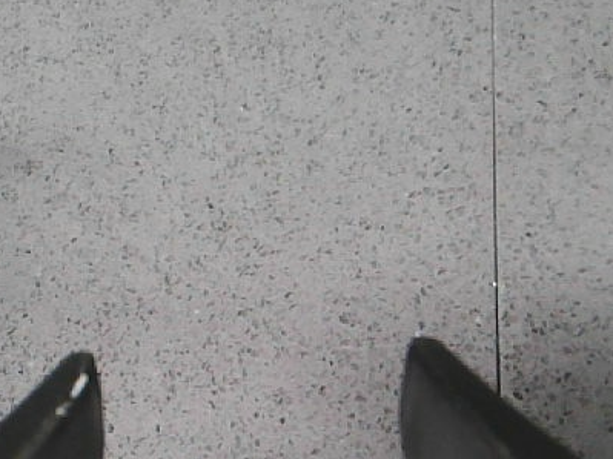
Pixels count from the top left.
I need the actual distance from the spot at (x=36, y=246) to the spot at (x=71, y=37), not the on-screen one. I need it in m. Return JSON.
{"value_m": 0.116}
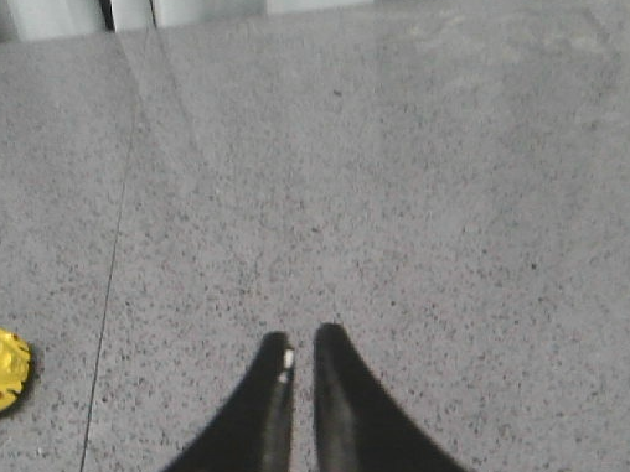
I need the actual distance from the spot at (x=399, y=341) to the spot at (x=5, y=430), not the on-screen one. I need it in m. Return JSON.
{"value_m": 0.191}
